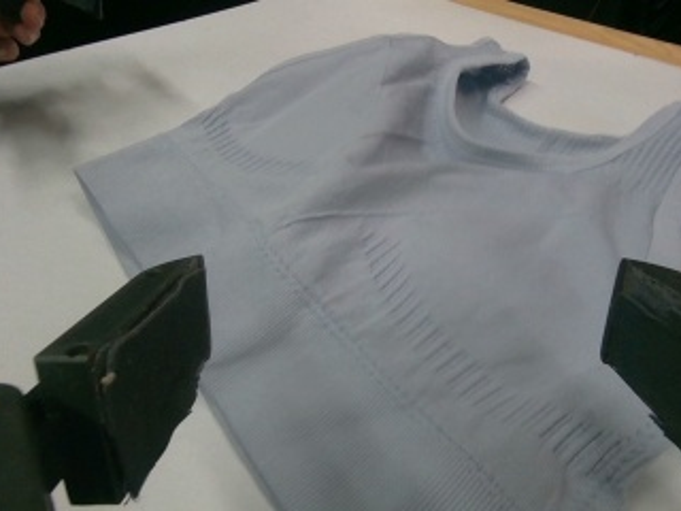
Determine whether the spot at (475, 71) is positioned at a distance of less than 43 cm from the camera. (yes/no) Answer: yes
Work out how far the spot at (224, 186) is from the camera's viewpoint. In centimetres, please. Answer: 26.0 cm
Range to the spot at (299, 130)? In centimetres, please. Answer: 27.1 cm
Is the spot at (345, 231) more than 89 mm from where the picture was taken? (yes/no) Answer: yes
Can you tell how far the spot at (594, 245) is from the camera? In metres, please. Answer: 0.214 m
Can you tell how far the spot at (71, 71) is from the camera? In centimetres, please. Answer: 45.4 cm
